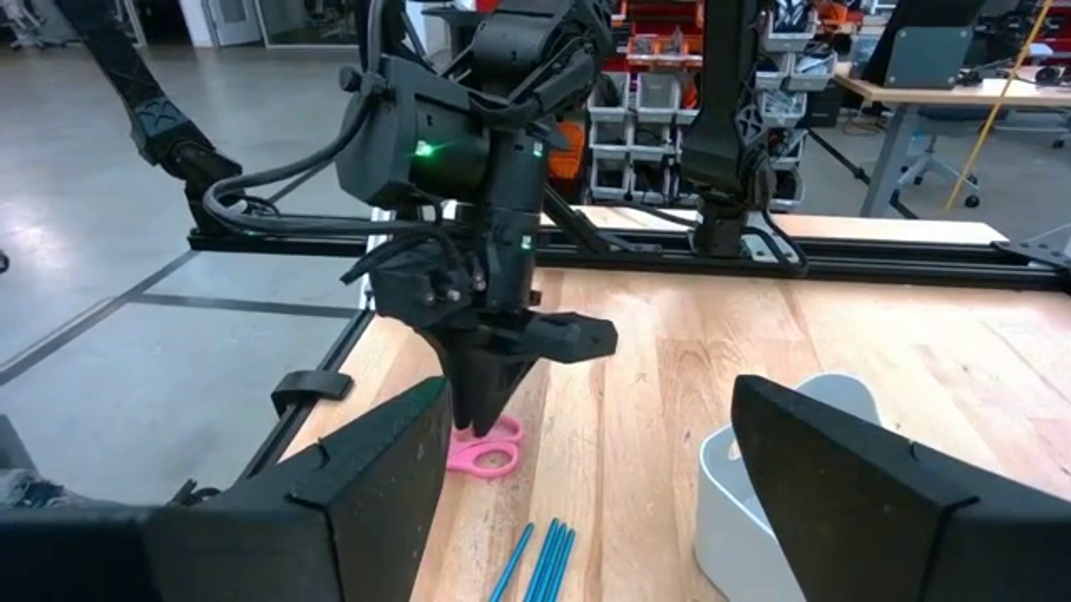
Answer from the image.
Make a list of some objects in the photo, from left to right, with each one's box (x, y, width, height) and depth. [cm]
wooden desk: [288, 269, 783, 333]; 45.5 cm
gray storage bin: [589, 159, 44, 42]; 226.3 cm
gray storage bin: [591, 122, 42, 39]; 220.9 cm
white plastic bin: [694, 373, 186, 229]; 27.1 cm
gray storage bin: [760, 8, 58, 46]; 184.2 cm
gray storage bin: [787, 54, 50, 38]; 187.8 cm
wooden desk: [835, 62, 236, 155]; 232.0 cm

